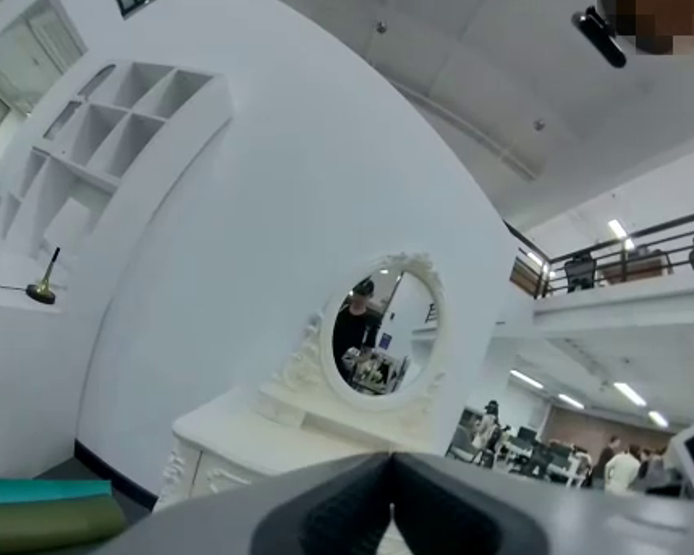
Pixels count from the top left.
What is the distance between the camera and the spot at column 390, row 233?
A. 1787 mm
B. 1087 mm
B.
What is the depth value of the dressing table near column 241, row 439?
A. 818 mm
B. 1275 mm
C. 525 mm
C.
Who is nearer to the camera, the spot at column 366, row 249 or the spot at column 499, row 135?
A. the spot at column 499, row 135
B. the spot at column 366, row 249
B.
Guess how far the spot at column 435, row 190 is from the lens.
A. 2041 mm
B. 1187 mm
B.
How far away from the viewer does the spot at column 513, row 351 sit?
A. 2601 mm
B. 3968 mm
B.
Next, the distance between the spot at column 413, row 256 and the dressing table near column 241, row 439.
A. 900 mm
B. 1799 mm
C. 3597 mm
A.
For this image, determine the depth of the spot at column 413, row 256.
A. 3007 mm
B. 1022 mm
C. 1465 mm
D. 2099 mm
B.
